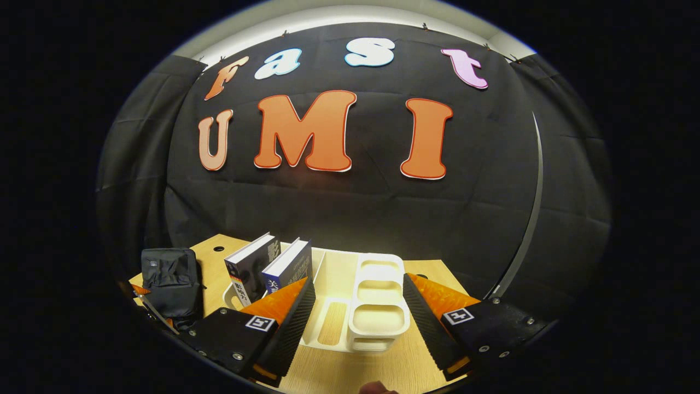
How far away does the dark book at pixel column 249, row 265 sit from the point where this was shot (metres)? Approximately 0.245 m
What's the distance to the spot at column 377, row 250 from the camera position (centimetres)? Approximately 65.0 cm
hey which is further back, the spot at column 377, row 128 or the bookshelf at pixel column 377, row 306 The spot at column 377, row 128
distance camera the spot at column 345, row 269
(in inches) Approximately 16.1 in
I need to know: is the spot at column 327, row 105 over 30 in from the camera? No
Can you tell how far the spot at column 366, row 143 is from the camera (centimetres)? Approximately 49.9 cm
